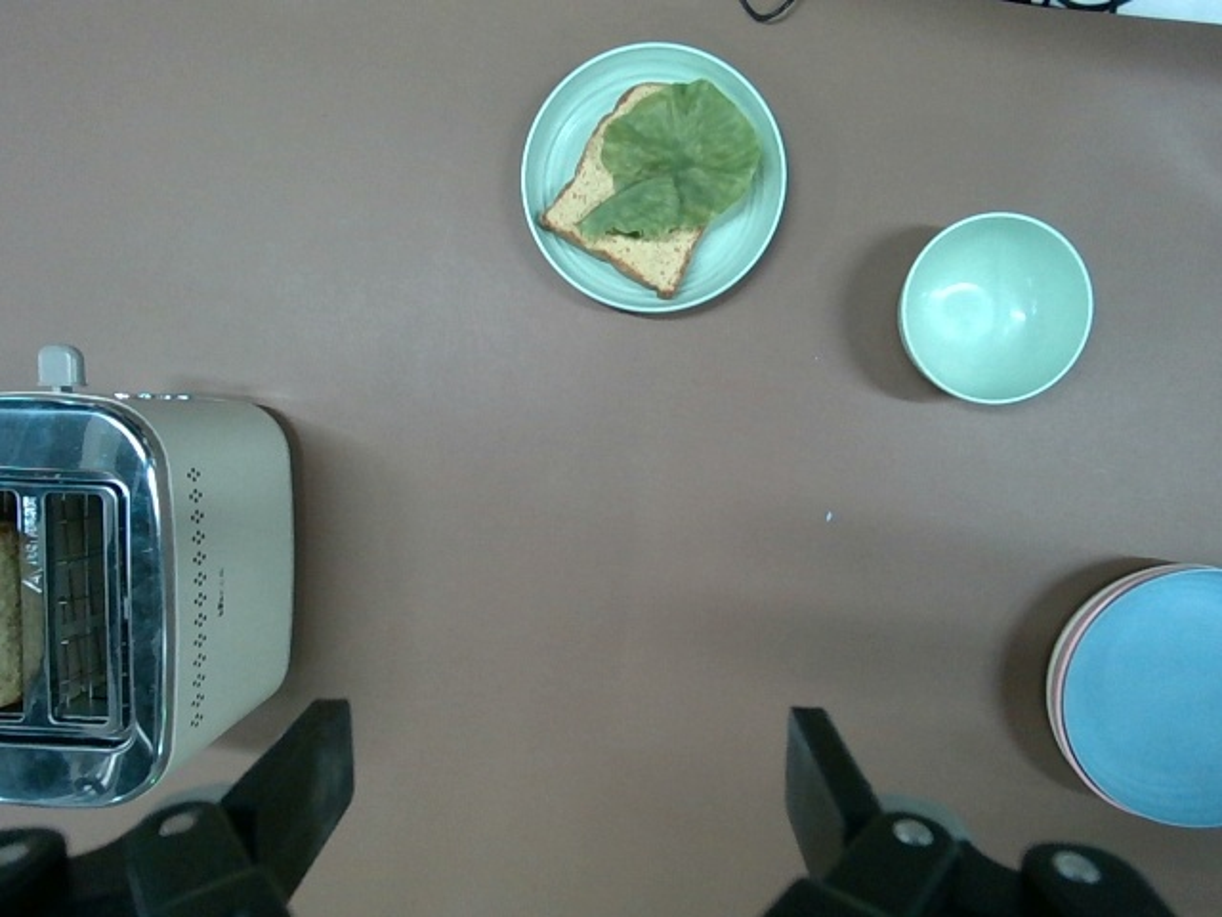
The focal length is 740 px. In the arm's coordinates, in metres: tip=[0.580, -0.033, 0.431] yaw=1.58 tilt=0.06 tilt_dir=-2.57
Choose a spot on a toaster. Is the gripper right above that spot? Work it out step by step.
Toaster: at (146, 505)
Going straight down, the gripper lands at: (623, 526)
Offset right in the picture ≈ -0.276 m
Offset up in the picture ≈ 0.035 m
Picture right, in the arm's axes = (cos(yaw), sin(yaw)) = (cos(1.58), sin(1.58)) = (-0.009, 1.000)
Picture up, in the arm's axes = (-sin(yaw), cos(yaw)) = (-1.000, -0.009)
Move = offset right × picture right + offset up × picture up = -0.276 × (-0.009, 1.000) + 0.035 × (-1.000, -0.009) = (-0.033, -0.276) m
New position = tip + move = (0.580, -0.033) + (-0.033, -0.276) = (0.547, -0.309) m
Distance to move = √((-0.033)² + (-0.276)²) = 0.278 m
Lined up (within 0.02 m)? 0.278 ≥ 0.02, so no
